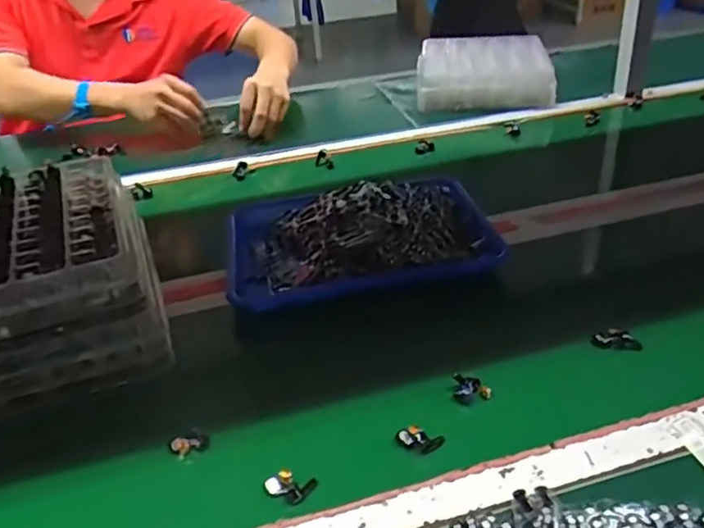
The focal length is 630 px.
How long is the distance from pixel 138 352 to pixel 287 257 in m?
0.23

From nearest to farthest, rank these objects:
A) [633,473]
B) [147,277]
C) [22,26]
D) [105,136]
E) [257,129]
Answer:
[633,473] → [147,277] → [257,129] → [22,26] → [105,136]

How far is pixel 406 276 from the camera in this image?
0.73 metres

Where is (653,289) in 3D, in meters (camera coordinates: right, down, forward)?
(0.655, 0.054, 1.345)

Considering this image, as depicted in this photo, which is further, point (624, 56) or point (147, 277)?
point (624, 56)

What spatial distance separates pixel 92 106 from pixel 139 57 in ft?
0.79

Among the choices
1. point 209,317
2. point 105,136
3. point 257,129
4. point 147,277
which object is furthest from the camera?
point 105,136

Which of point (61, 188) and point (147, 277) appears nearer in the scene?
point (147, 277)

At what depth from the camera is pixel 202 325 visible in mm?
723

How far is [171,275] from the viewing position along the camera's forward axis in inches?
57.10

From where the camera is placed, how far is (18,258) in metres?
0.61

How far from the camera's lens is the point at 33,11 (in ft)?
4.12

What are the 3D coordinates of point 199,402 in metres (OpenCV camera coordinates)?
(-0.179, 0.164, 0.755)

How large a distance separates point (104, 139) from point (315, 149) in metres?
0.57

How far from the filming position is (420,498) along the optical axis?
508mm

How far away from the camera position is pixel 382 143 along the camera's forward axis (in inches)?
42.47

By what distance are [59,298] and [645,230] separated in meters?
1.06

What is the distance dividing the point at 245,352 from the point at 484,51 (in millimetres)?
873

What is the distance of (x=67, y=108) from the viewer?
1.17 metres

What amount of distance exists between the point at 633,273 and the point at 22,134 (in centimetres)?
136.4

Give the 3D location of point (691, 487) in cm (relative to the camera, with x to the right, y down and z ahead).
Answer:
(27.3, 17.9, 49.6)

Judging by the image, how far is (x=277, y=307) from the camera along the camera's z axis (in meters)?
0.74
